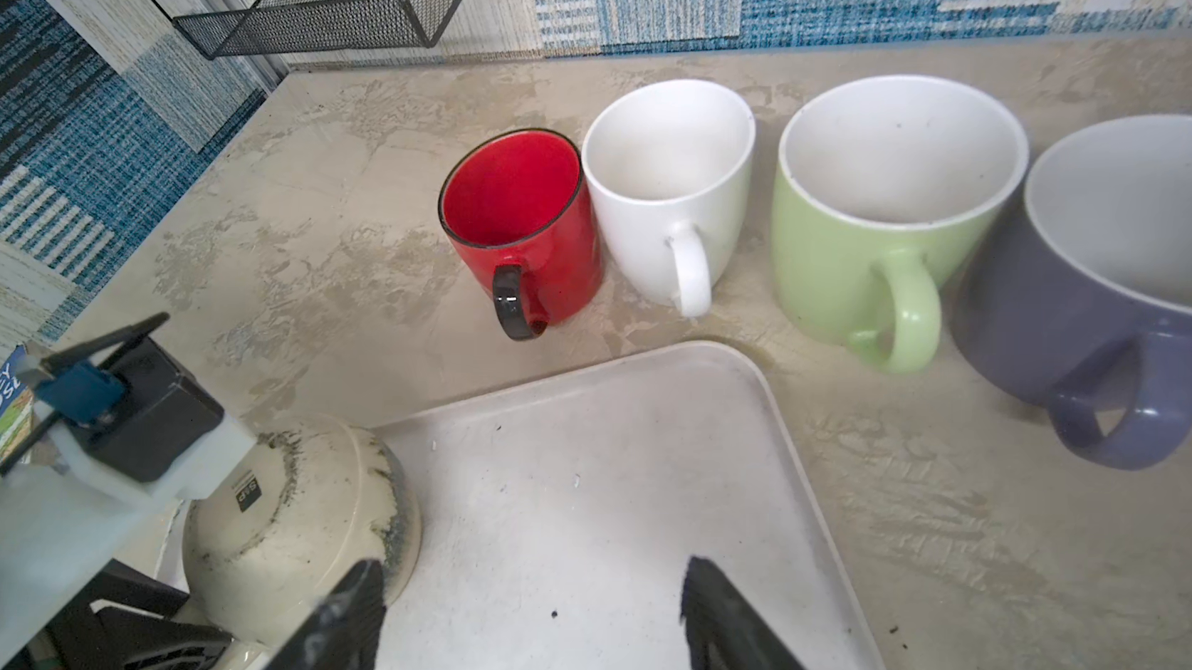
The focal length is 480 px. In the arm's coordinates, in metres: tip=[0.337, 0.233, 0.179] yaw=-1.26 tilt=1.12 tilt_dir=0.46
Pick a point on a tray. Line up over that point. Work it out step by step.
Tray: at (597, 490)
Going straight down, the gripper lands at: (633, 649)
Offset right in the picture ~ -0.011 m
Offset up in the picture ~ 0.068 m
Picture right, in the arm's axes = (cos(yaw), sin(yaw)) = (cos(-1.26), sin(-1.26)) = (0.306, -0.952)
Picture up, in the arm's axes = (-sin(yaw), cos(yaw)) = (0.952, 0.306)
Move = offset right * picture right + offset up * picture up = -0.011 * (0.306, -0.952) + 0.068 * (0.952, 0.306) = (0.061, 0.031) m
New position = tip + move = (0.337, 0.233) + (0.061, 0.031) = (0.398, 0.264) m
Length of the move = sqrt(0.061**2 + 0.031**2) = 0.068 m
Lined up already (within 0.02 m)? 0.068 >= 0.02, so no
